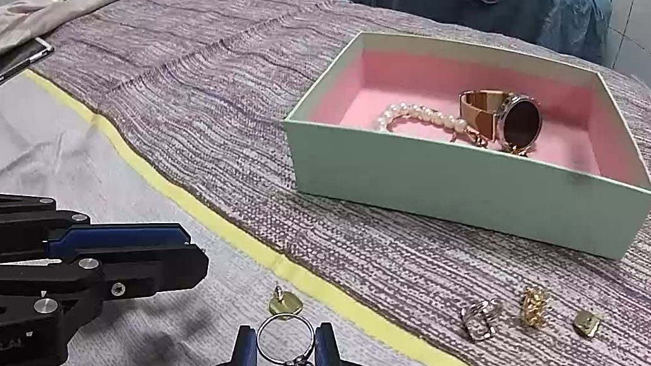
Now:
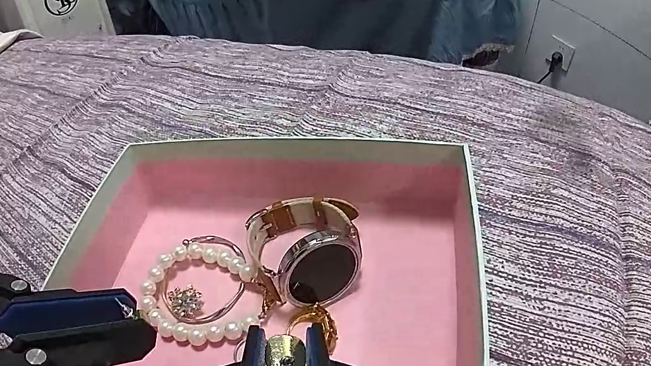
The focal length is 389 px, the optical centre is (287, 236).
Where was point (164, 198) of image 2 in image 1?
[371, 84]
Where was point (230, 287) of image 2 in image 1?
[444, 137]
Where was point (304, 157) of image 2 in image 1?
[496, 64]
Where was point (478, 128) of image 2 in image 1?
hidden
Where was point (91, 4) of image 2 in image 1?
out of view
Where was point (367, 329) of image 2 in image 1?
hidden
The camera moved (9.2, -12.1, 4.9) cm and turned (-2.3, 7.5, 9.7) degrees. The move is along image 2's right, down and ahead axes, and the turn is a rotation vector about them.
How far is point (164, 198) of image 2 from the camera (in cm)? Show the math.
Same point in image 1: (371, 84)
Lens distortion: too large to triangulate
Depth ~ 25.1 cm
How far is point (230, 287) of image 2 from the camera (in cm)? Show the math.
Same point in image 1: (444, 137)
Lens distortion: too large to triangulate
Depth ~ 20.9 cm
